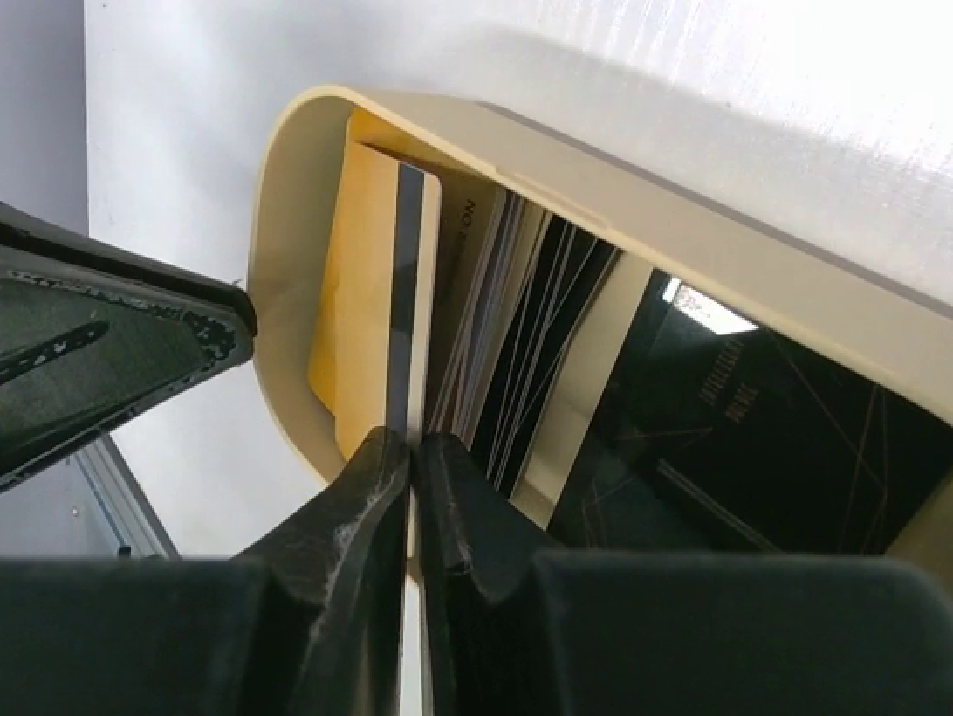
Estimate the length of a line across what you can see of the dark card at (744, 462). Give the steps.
Real size ~ 6.1 cm
Edge pixels: (601, 402), (902, 528)
Size in the image = sqrt((902 - 601)**2 + (528 - 402)**2) = 326 px
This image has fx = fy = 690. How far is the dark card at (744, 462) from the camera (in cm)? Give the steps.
Depth = focal length * real size / size in the image = 690 * 6.1 / 326 = 12.9 cm
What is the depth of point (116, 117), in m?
0.382
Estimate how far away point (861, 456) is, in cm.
11.9
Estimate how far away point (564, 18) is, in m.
0.151
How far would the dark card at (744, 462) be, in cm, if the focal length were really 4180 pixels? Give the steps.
Depth = focal length * real size / size in the image = 4180 * 6.1 / 326 = 78.2 cm
